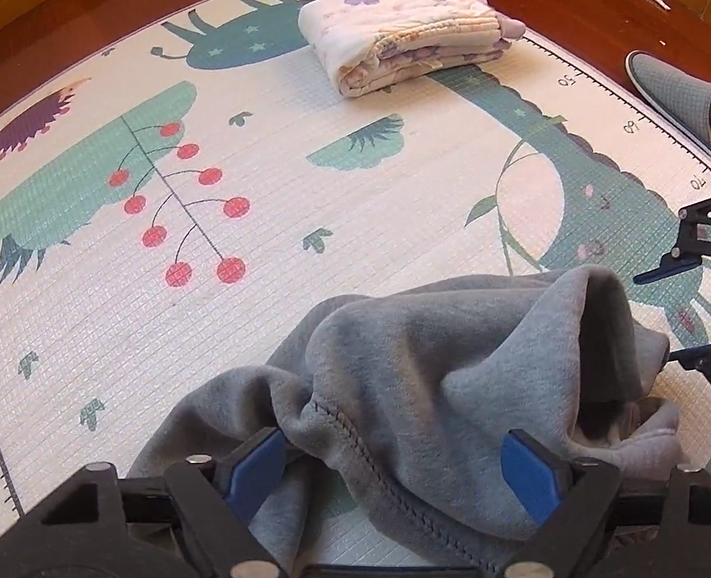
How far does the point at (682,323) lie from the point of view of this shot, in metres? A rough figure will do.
0.32m
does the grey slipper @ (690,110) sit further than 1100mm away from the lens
nope
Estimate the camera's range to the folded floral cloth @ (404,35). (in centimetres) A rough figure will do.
43cm
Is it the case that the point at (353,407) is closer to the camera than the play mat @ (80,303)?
yep
